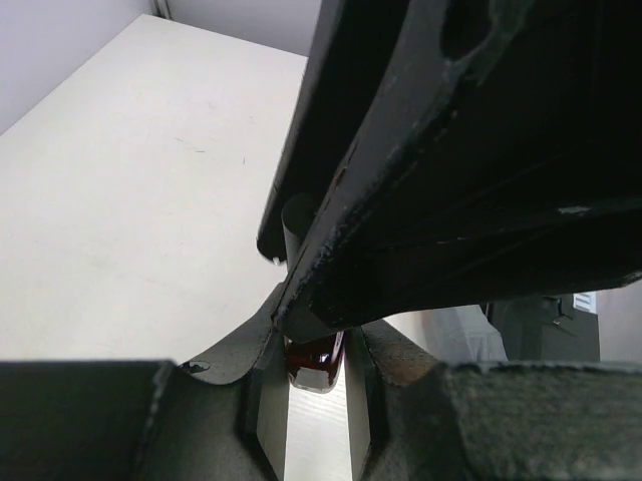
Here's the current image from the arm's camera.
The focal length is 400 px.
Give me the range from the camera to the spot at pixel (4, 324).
43.4 cm
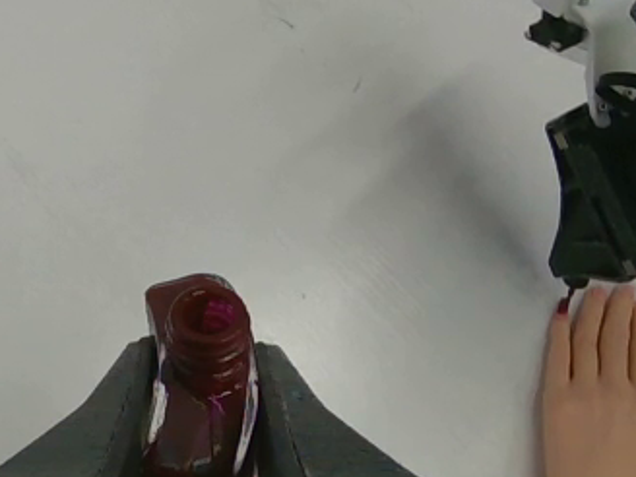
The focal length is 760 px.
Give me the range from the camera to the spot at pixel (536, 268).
55.5 cm
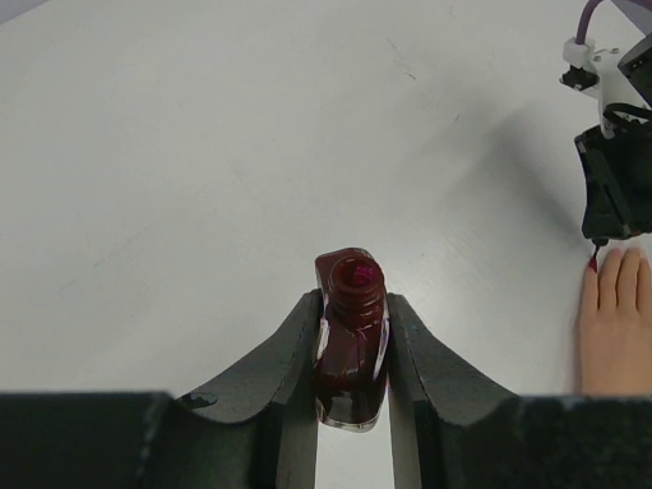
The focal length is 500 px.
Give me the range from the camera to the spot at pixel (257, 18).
53.9 cm
